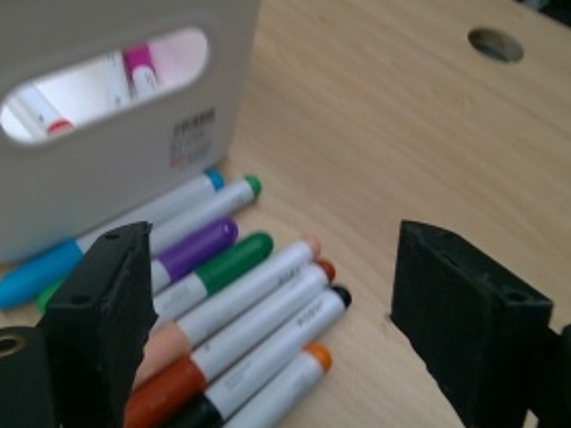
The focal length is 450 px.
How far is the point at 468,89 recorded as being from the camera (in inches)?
14.52

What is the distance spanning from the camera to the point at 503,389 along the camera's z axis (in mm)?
76

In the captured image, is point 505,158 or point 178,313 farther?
point 505,158

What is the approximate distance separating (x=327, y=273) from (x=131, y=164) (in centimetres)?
11.3

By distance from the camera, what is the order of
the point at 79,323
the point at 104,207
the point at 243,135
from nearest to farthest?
the point at 79,323 → the point at 104,207 → the point at 243,135

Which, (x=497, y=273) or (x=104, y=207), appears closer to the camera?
(x=497, y=273)

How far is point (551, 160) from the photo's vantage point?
34.1 cm

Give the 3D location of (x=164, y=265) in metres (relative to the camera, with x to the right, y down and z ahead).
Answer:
(-0.060, 0.026, 0.218)

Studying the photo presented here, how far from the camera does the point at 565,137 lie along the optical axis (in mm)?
358

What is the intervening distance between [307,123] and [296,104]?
0.061 ft

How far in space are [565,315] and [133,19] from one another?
27.0 centimetres

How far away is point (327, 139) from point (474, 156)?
10.4cm

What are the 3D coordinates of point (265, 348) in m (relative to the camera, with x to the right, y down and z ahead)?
(-0.010, 0.062, 0.207)

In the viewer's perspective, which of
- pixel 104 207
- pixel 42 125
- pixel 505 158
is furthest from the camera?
pixel 505 158

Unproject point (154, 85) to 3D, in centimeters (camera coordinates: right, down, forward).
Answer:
(-8.4, -8.2, 28.0)

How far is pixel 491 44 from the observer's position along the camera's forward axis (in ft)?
1.359

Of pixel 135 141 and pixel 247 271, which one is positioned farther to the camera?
pixel 247 271

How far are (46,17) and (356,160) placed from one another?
8.46 inches

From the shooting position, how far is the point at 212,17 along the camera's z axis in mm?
169

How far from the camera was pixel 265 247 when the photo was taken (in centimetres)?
23.7

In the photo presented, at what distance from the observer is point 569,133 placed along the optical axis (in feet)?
1.188

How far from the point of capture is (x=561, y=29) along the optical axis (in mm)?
447
